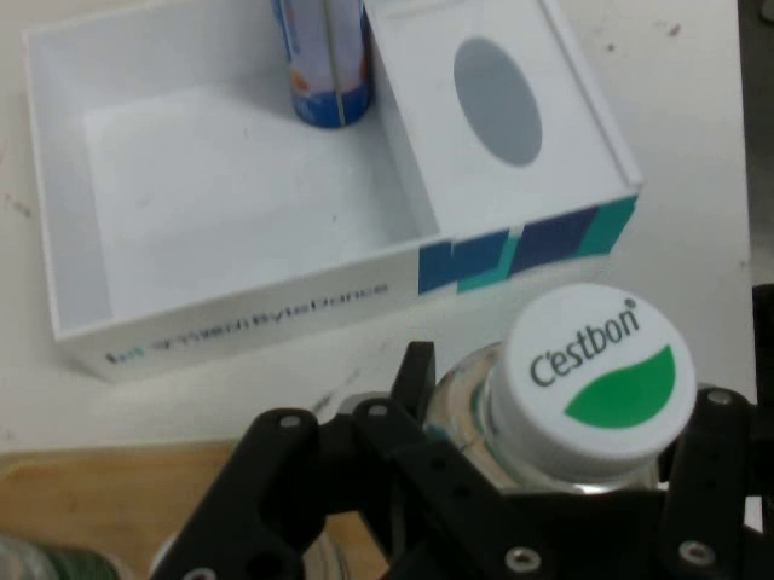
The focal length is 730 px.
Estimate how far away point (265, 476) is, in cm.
12.2
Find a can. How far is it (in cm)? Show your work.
Location: (323, 30)
Edges: (289, 64), (367, 61)
Size in pixels = √((367 - 289)² + (64 - 61)²) = 78 px
Actual size ≈ 4.6 cm
Distance from the camera = focal length × actual size / size in pixels = 730 × 4.6 / 78 = 43.1 cm
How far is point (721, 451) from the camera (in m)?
0.12
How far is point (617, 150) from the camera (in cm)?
38.3
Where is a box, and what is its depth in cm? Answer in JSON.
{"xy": [215, 226], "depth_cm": 45.4}
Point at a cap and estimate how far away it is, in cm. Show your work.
Location: (593, 381)
Edges: (559, 477), (628, 293)
Size in pixels = √((628 - 559)² + (477 - 293)²) = 197 px
Actual size ≈ 3.7 cm
Distance from the camera = focal length × actual size / size in pixels = 730 × 3.7 / 197 = 13.7 cm
